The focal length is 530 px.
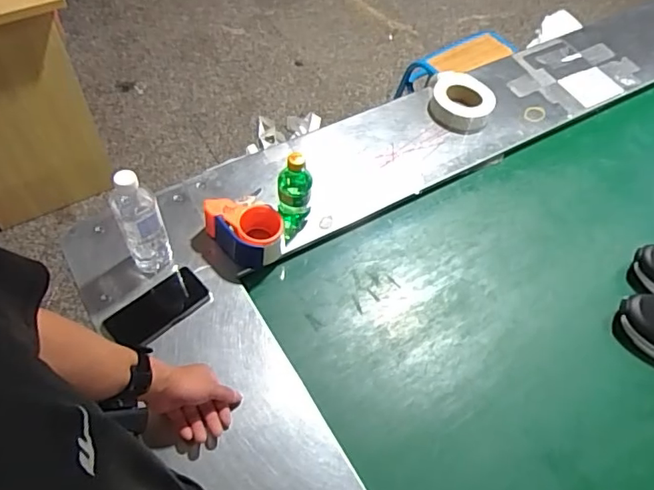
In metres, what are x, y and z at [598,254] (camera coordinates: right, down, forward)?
(0.535, 0.019, 1.037)

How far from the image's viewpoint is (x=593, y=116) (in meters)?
1.259

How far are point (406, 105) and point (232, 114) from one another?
45.95 inches

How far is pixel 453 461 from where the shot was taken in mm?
818

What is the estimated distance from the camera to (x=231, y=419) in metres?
0.796

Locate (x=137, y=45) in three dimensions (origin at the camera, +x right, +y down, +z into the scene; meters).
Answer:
(-0.852, -0.897, 2.368)

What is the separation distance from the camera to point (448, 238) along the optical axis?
3.391 ft

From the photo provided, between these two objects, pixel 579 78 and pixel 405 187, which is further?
pixel 579 78

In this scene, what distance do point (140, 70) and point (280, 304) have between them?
1778mm

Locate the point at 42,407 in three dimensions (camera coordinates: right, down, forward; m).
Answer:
(-0.165, 0.094, 0.305)

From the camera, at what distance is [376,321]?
931 millimetres

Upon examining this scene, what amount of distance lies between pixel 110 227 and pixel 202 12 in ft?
6.173

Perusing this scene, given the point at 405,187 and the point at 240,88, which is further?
the point at 240,88

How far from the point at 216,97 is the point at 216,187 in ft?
4.340

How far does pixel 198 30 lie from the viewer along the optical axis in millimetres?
2461

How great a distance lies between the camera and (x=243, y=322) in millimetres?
887

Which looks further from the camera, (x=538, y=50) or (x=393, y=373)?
(x=538, y=50)

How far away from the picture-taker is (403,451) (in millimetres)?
828

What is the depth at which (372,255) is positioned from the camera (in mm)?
1010

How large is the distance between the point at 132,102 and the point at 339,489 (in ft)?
6.260

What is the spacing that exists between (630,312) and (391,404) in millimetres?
451

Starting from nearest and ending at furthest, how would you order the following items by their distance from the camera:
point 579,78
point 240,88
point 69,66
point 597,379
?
point 597,379 → point 579,78 → point 69,66 → point 240,88

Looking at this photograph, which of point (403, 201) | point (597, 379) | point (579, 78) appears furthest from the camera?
point (579, 78)
